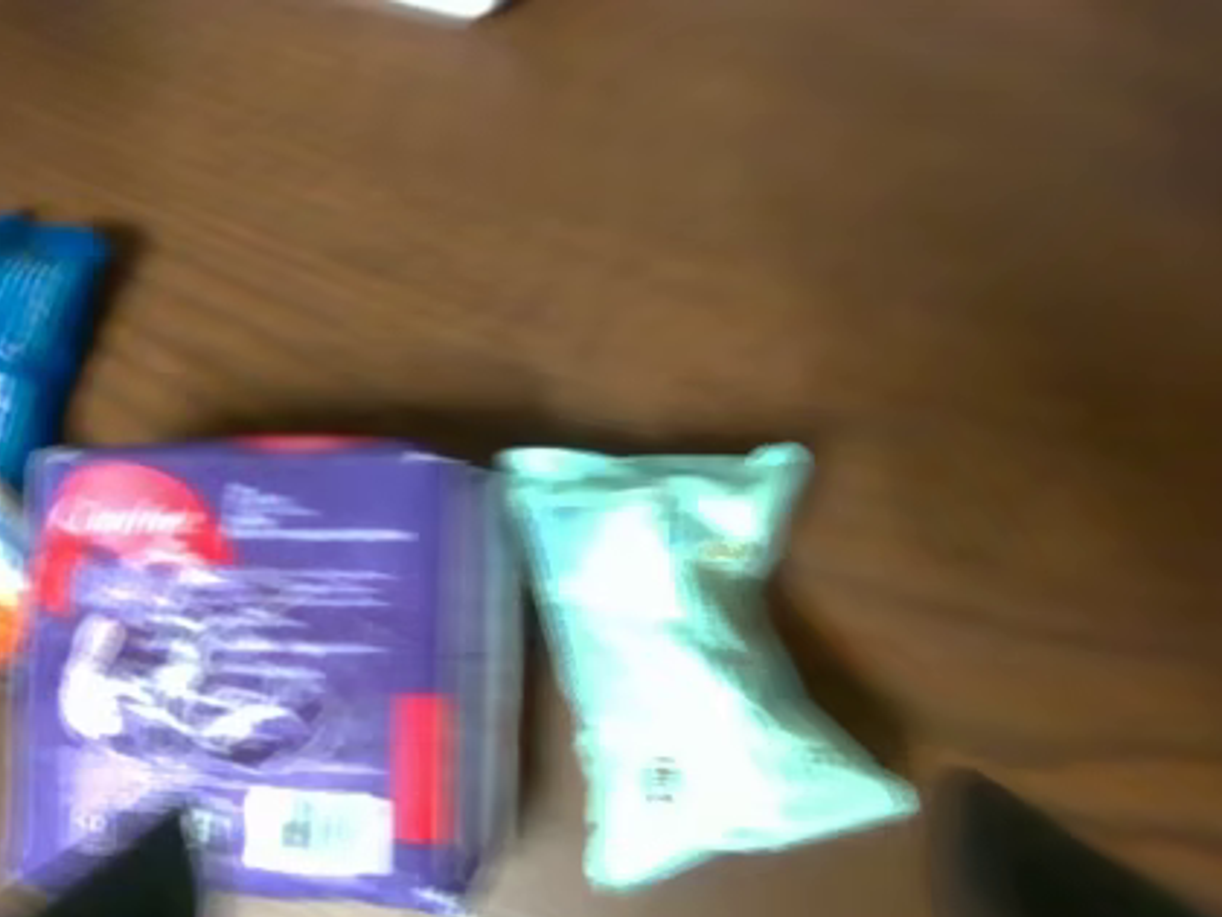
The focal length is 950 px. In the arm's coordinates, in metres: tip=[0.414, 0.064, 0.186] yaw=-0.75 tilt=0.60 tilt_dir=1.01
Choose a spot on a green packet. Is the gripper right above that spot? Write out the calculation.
Green packet: at (723, 767)
Spot straight below the gripper: (628, 746)
Offset right in the image ≈ 0.024 m
Offset up in the image ≈ -0.004 m
Image right, in the arm's axes = (cos(yaw), sin(yaw)) = (cos(-0.75), sin(-0.75)) = (0.732, -0.682)
Image up, in the arm's axes = (-sin(yaw), cos(yaw)) = (0.682, 0.732)
Move = offset right × image right + offset up × image up = 0.024 × (0.732, -0.682) + (-0.004) × (0.682, 0.732) = (0.015, -0.019) m
Goal = tip + move = (0.414, 0.064) + (0.015, -0.019) = (0.429, 0.045) m
Length of the move = √(0.015² + (-0.019)²) = 0.024 m
Lined up (within 0.02 m)? 0.024 ≥ 0.02, so no
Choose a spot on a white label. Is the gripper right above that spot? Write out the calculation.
White label: at (315, 834)
Spot straight below the gripper: (628, 746)
Offset right in the image ≈ -0.077 m
Offset up in the image ≈ -0.021 m
Image right, in the arm's axes = (cos(yaw), sin(yaw)) = (cos(-0.75), sin(-0.75)) = (0.732, -0.682)
Image up, in the arm's axes = (-sin(yaw), cos(yaw)) = (0.682, 0.732)
Move = offset right × image right + offset up × image up = -0.077 × (0.732, -0.682) + (-0.021) × (0.682, 0.732) = (-0.071, 0.037) m
Goal = tip + move = (0.414, 0.064) + (-0.071, 0.037) = (0.343, 0.101) m
Length of the move = √((-0.071)² + 0.037²) = 0.080 m
Lined up (within 0.02 m)? 0.080 ≥ 0.02, so no
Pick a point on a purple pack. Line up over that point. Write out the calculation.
Purple pack: at (272, 659)
Spot straight below the gripper: (628, 746)
Offset right in the image ≈ -0.089 m
Offset up in the image ≈ 0.022 m
Image right, in the arm's axes = (cos(yaw), sin(yaw)) = (cos(-0.75), sin(-0.75)) = (0.732, -0.682)
Image up, in the arm's axes = (-sin(yaw), cos(yaw)) = (0.682, 0.732)
Move = offset right × image right + offset up × image up = -0.089 × (0.732, -0.682) + 0.022 × (0.682, 0.732) = (-0.050, 0.077) m
Goal = tip + move = (0.414, 0.064) + (-0.050, 0.077) = (0.364, 0.141) m
Length of the move = √((-0.050)² + 0.077²) = 0.092 m
Lined up to begin with (within 0.02 m)? 0.092 ≥ 0.02, so no
